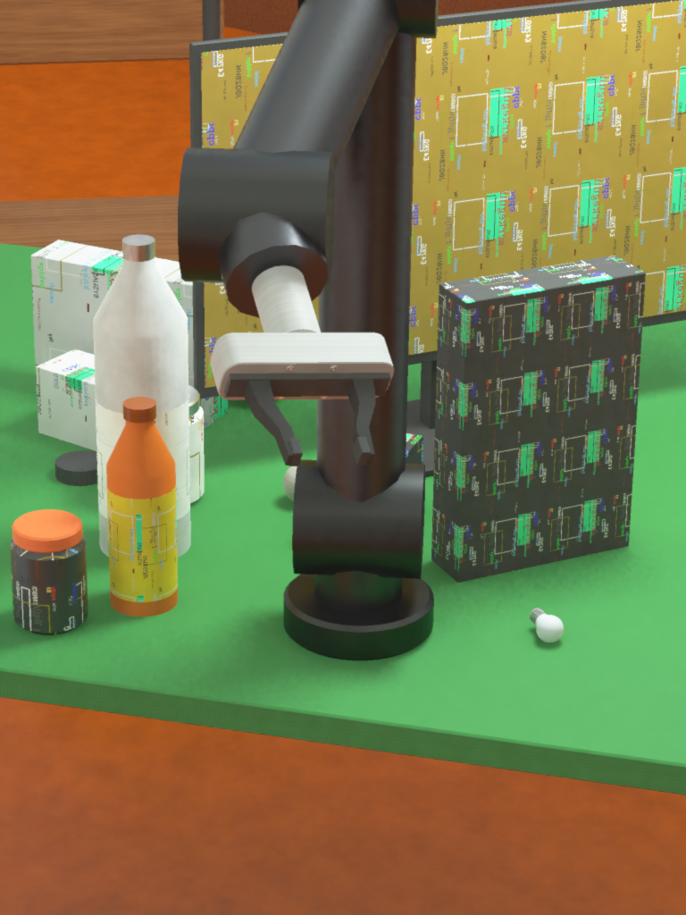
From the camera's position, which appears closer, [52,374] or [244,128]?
[244,128]

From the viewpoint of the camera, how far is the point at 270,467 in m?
2.700

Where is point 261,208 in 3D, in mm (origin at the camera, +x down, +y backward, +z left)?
(-188, -1980, 62)

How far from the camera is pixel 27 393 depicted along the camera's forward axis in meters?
2.872

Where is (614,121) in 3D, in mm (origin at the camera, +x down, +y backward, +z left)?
(-348, -2707, -281)

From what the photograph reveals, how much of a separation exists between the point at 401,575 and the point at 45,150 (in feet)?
12.440

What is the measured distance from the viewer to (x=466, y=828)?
336.8 cm

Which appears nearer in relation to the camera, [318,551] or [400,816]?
[318,551]

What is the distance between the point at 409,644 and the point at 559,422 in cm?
27.0

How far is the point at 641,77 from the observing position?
270.0 centimetres

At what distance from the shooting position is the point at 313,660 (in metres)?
2.325

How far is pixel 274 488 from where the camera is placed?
2.655 m

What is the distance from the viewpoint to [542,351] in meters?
2.407

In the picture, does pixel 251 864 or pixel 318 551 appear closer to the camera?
pixel 318 551

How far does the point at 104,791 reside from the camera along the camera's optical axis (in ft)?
11.292

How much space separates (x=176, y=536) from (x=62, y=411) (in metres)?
0.393

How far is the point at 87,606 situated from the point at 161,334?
258mm
